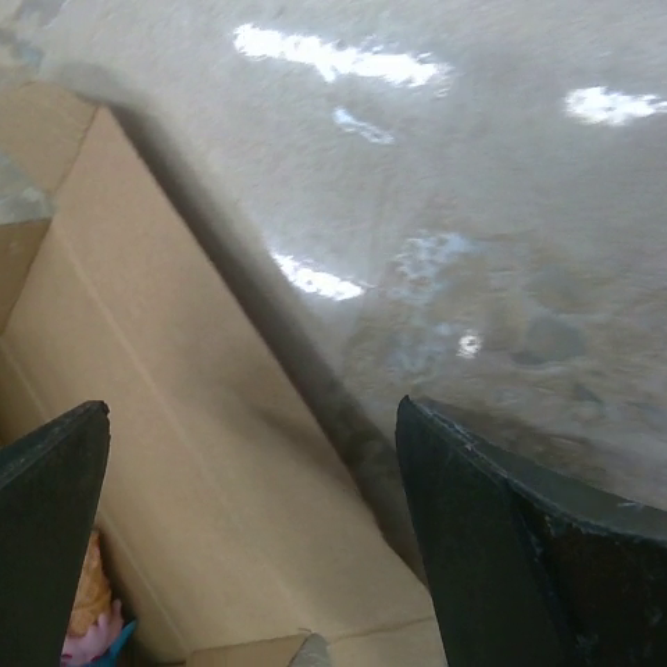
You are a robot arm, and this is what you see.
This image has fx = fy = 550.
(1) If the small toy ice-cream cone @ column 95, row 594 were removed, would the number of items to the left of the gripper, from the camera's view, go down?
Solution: yes
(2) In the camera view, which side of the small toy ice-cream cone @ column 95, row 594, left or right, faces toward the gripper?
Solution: right
